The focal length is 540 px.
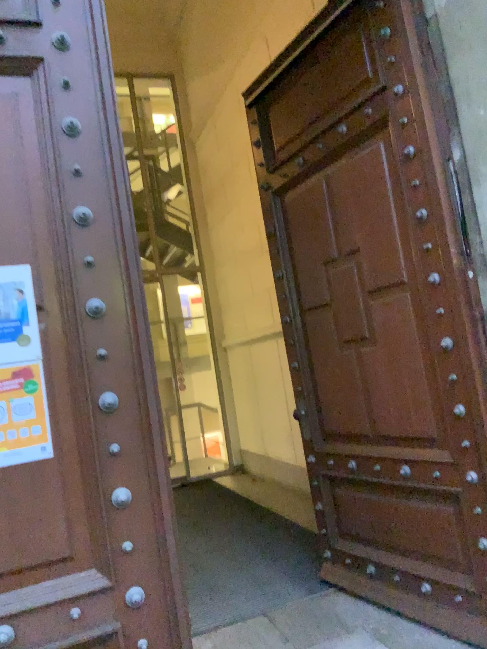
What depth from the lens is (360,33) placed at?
277 centimetres

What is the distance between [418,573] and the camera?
275 centimetres

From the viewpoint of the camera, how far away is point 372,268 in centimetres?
286

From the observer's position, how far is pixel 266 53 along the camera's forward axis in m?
3.45

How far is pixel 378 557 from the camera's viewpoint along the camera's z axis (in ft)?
9.85

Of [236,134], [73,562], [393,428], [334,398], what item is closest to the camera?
[73,562]

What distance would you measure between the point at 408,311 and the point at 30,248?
1.78 metres

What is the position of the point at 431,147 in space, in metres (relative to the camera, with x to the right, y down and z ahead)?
(0.85, -0.77, 2.44)

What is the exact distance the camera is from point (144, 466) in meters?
1.75

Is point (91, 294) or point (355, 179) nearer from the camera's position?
point (91, 294)

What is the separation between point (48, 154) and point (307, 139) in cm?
183

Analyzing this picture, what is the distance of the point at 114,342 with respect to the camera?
176cm

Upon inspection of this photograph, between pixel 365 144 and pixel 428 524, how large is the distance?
195 centimetres

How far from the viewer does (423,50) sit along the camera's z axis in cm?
243

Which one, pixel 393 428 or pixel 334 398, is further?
pixel 334 398

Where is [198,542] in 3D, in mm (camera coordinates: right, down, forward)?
(-367, 1856, 4453)

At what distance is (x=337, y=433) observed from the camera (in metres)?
3.25

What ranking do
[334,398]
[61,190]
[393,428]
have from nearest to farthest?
1. [61,190]
2. [393,428]
3. [334,398]

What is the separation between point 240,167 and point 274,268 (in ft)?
2.92

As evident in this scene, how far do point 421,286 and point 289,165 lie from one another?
1.26 metres

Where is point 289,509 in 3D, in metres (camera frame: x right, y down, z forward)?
(0.41, 1.70, 4.78)

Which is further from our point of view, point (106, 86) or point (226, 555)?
point (226, 555)

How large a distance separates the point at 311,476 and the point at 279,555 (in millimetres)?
866
